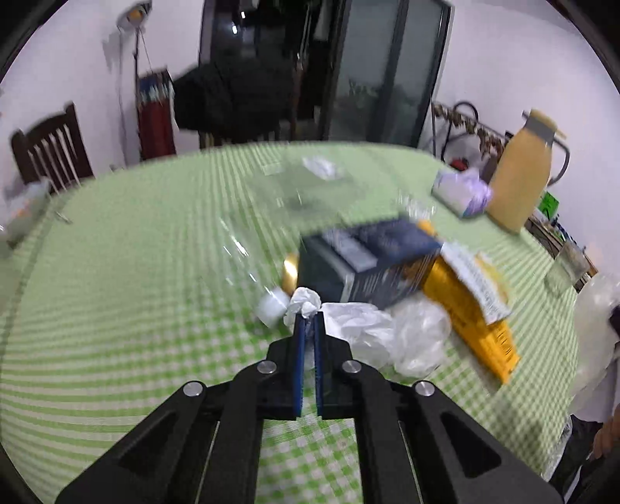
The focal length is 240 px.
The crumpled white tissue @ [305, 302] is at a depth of 12.3 centimetres.
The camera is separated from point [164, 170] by 38.6 centimetres.
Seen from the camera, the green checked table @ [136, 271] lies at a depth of 21.7 centimetres.
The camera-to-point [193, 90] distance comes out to 63.2 centimetres.
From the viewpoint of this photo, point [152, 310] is 19.0 centimetres away.
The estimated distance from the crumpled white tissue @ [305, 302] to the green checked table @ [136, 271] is 21.3 centimetres.
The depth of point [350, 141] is 209.9 centimetres.
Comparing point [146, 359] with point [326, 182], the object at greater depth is point [326, 182].
